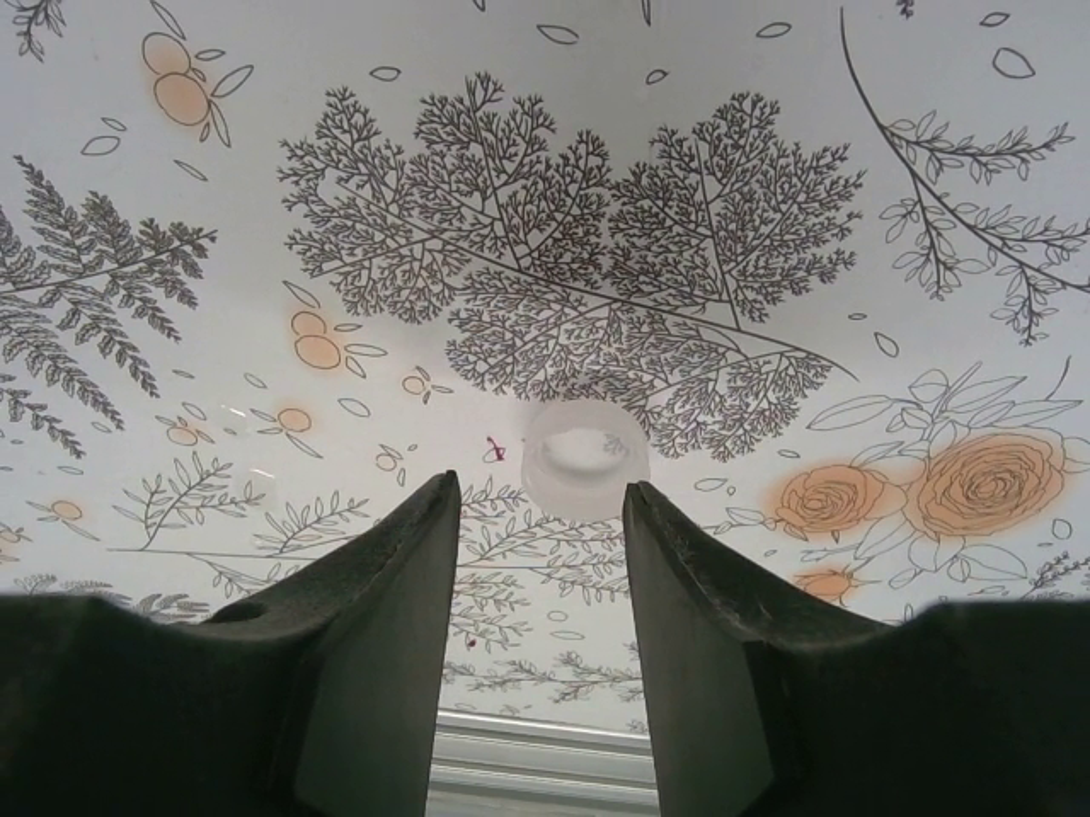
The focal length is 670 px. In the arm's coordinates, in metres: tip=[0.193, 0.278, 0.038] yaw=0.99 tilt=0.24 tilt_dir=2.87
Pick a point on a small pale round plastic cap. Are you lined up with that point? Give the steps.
Small pale round plastic cap: pixel (585, 451)
Going straight down, the gripper lands at: (550, 414)
Gap right in the image: about 0.009 m
Gap up in the image: about -0.012 m
Image right, in the arm's axes = (cos(yaw), sin(yaw)) = (cos(0.99), sin(0.99)) = (0.549, 0.836)
Image up, in the arm's axes = (-sin(yaw), cos(yaw)) = (-0.836, 0.549)
Move = gap right * image right + gap up * image up = 0.009 * (0.549, 0.836) + (-0.012) * (-0.836, 0.549) = (0.015, 0.001) m
New position = tip + move = (0.193, 0.278) + (0.015, 0.001) = (0.208, 0.279) m
Distance to move = sqrt(0.015^2 + 0.001^2) = 0.015 m
Lined up (within 0.02 m)? 0.015 < 0.02, so yes
